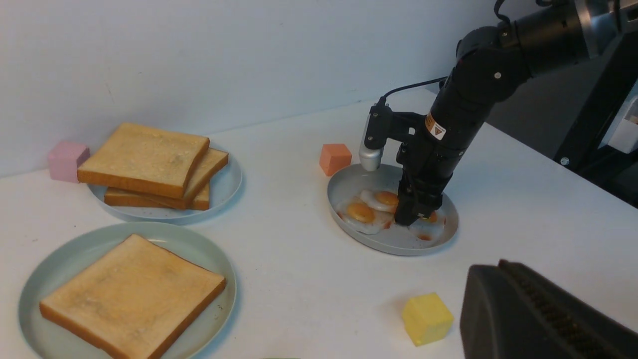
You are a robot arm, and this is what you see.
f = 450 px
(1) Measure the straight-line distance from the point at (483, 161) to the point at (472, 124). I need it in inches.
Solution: About 13.9 inches.
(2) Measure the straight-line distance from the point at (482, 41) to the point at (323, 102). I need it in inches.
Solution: About 16.5 inches.
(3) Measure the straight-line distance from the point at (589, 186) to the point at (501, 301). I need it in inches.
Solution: About 32.2 inches.
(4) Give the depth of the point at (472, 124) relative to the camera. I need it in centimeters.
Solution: About 47.0 centimeters.
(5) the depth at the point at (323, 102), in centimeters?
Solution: About 82.2 centimeters.
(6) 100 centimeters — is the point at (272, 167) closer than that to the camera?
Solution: Yep.
